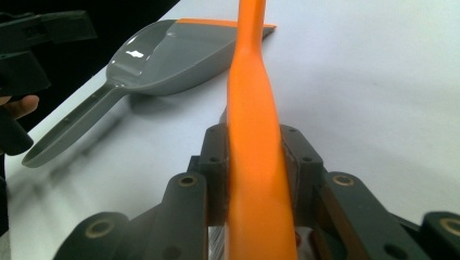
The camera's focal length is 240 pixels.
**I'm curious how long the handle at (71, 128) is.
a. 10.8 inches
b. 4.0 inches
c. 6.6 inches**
b

